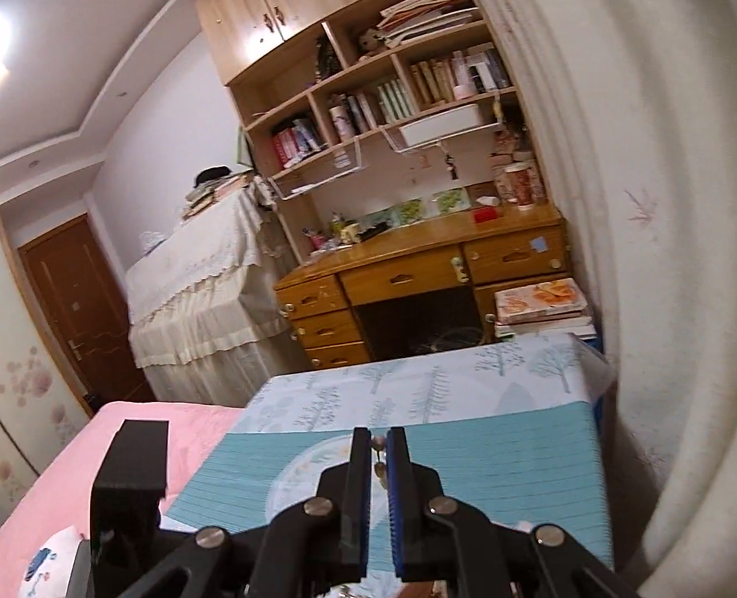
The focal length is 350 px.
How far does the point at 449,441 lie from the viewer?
0.422 metres

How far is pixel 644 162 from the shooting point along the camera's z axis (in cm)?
24.4

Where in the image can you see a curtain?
(689, 295)

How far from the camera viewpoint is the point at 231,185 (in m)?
1.606

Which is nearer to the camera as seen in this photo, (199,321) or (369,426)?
(369,426)

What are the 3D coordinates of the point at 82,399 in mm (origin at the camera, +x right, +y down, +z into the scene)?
(-2303, 697, 2003)

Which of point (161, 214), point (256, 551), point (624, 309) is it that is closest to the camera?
point (256, 551)

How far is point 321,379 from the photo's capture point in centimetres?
71.3

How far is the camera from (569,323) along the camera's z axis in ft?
2.560

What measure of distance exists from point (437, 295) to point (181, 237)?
1480mm

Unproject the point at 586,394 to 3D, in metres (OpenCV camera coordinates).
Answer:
(0.294, 0.120, 0.390)

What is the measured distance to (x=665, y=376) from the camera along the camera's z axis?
300 millimetres

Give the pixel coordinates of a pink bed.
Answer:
(85,466)

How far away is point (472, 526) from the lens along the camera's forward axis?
62 millimetres

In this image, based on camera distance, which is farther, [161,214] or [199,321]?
[161,214]

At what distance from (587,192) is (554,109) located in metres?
0.258

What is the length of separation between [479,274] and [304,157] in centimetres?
98.1

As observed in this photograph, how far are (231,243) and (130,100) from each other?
1.876 metres

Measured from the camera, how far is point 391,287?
128.8cm
